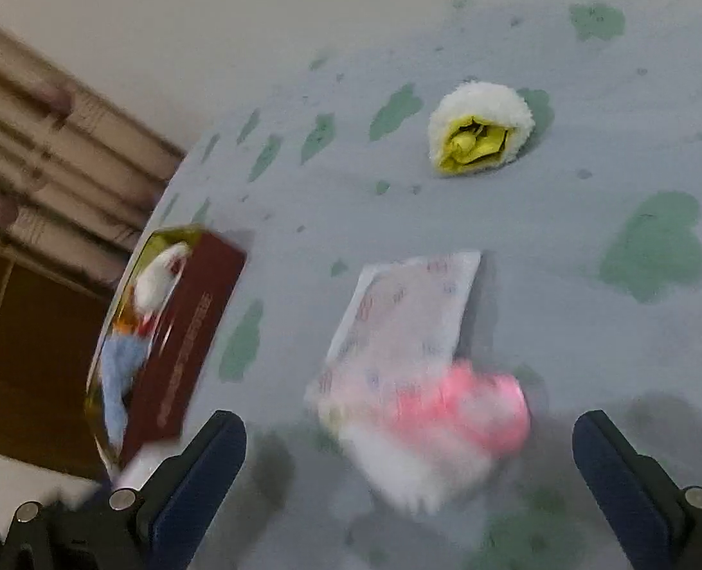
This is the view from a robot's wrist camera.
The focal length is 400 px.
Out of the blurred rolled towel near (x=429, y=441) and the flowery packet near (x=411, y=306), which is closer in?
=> The blurred rolled towel
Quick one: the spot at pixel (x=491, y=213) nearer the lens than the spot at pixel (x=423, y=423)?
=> No
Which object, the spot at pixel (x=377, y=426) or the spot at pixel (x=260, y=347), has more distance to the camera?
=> The spot at pixel (x=260, y=347)
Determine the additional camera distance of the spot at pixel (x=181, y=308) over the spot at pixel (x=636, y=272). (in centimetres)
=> 18.1 cm
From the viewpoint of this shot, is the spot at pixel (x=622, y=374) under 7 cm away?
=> No
